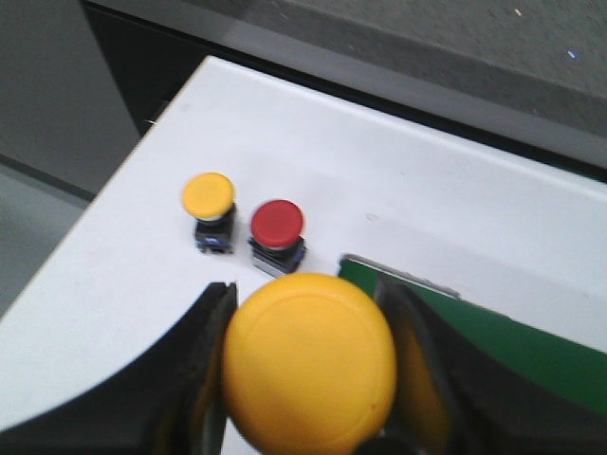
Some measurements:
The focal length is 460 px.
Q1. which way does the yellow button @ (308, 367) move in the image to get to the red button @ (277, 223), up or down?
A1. Up.

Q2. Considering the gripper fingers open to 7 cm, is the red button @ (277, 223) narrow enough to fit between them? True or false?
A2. True.

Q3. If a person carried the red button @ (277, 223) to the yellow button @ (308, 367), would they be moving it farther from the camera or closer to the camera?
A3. Closer.

